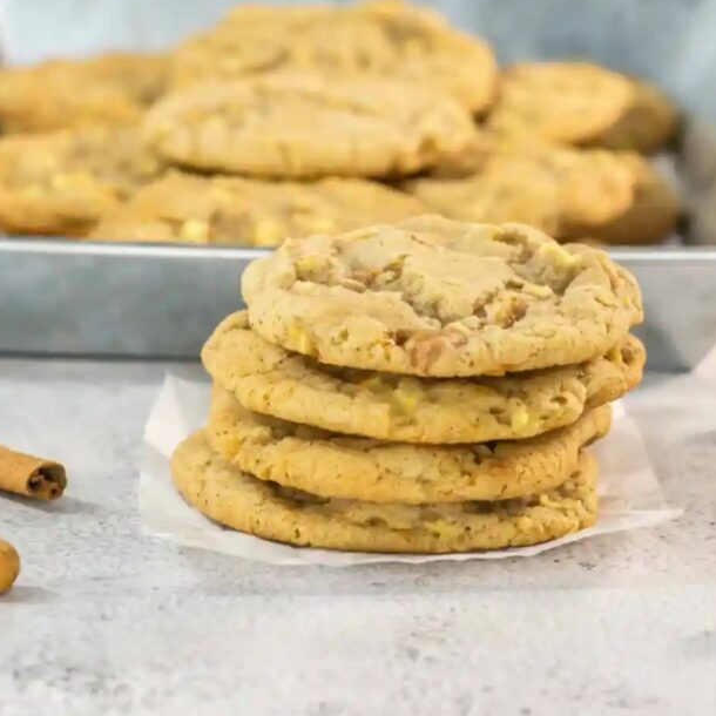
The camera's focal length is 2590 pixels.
the cookie stack @ (413, 390) depth value:
48.7 centimeters
the cookie @ (411, 394) distance from the parchment paper @ (193, 528):
5.4 centimeters
larger camera distance the cookie @ (411, 394) or the stack of cookie @ (317, 129):
the stack of cookie
3D dist pixel (419, 501) to the cookie stack @ (413, 390):
2.1 centimeters
farther object (the parchment paper @ (193, 528) | pixel (189, 150)):
pixel (189, 150)
